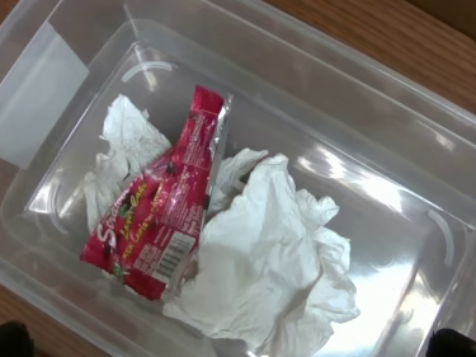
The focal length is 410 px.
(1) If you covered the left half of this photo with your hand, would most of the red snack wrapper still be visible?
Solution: no
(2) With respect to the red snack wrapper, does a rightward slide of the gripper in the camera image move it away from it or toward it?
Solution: away from it
